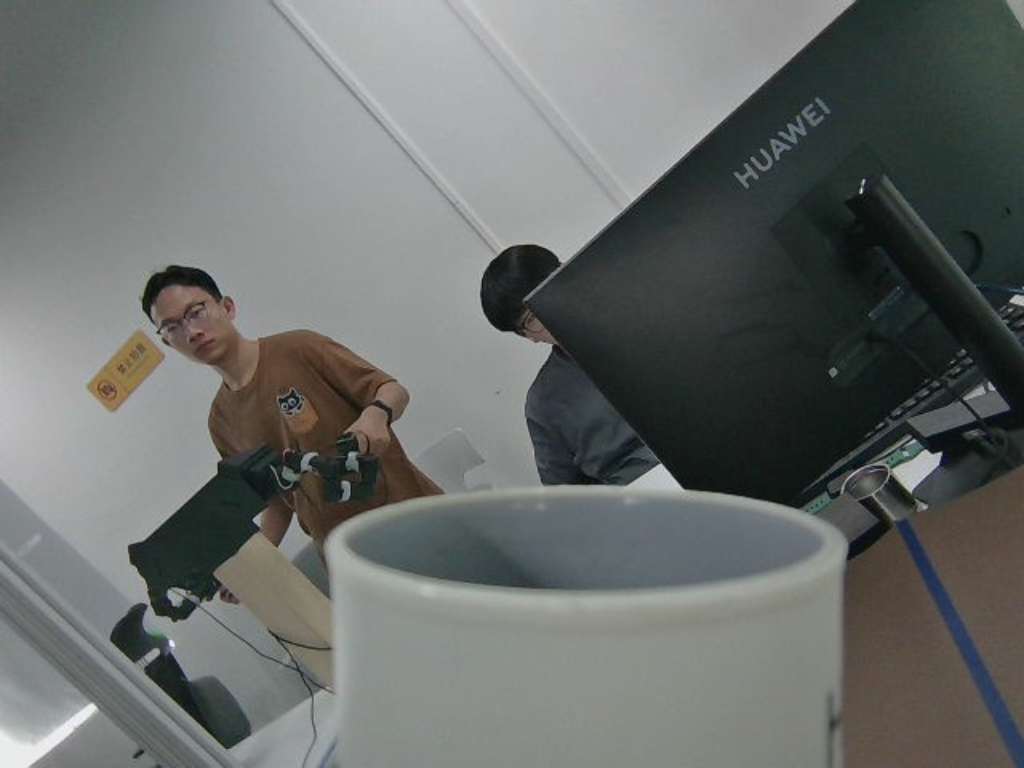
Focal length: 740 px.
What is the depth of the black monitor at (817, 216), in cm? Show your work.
Actual size ~ 32.2 cm
Opposite edges: (728, 118), (953, 365)
Size in pixels = sqrt((953 - 728)**2 + (365 - 118)**2) = 334 px
Distance = focal length * actual size / size in pixels = 740 * 32.2 / 334 = 71.3 cm
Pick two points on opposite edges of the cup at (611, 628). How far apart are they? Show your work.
Actual size ~ 7.5 cm
Opposite edges: (335, 628), (842, 628)
Size in pixels = 842 - 335 = 507 px
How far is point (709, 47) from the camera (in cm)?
224.3
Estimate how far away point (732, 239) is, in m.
0.665
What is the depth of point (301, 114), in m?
2.502
